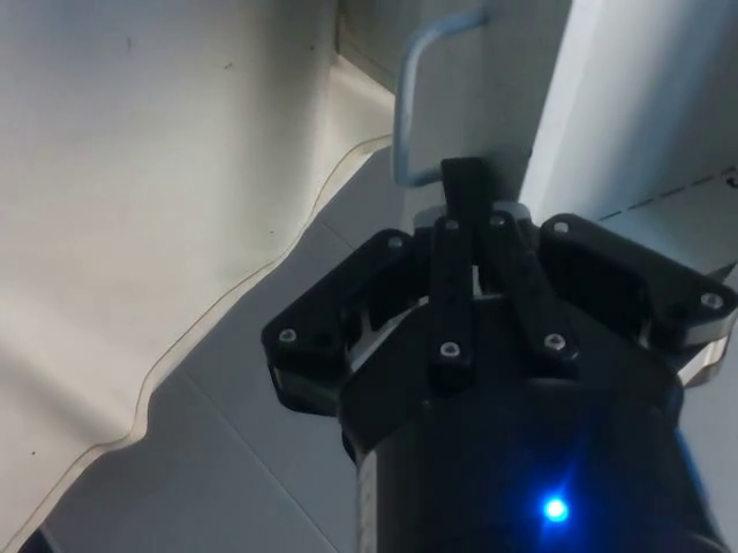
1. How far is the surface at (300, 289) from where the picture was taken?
139.0 centimetres.
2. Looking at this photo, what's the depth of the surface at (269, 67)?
49.8 centimetres.
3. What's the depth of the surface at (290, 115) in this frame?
53.0 centimetres.
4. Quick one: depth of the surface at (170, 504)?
129.5 centimetres.
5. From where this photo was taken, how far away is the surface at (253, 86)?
50.4 centimetres.
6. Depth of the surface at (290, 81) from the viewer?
50.9 centimetres.
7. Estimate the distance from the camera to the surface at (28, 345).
51.7 centimetres.
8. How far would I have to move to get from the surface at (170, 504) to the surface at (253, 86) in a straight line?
99.9 centimetres.
